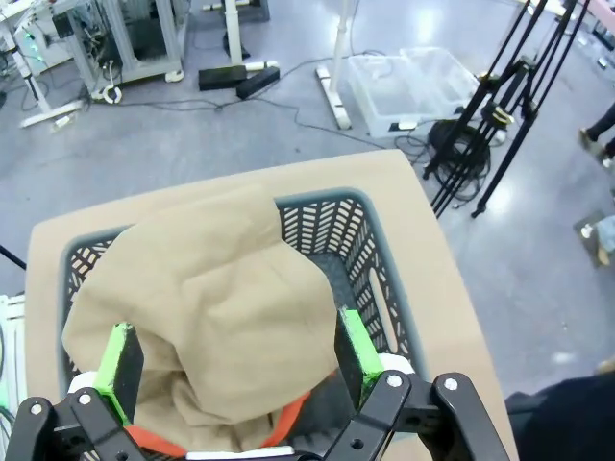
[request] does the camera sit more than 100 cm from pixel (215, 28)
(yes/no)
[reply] Yes
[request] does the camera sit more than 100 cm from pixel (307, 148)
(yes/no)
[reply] Yes
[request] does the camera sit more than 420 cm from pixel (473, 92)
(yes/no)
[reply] No
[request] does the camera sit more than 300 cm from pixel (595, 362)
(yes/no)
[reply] No
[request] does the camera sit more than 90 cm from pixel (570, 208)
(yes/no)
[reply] Yes
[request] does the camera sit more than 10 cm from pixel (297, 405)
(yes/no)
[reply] Yes
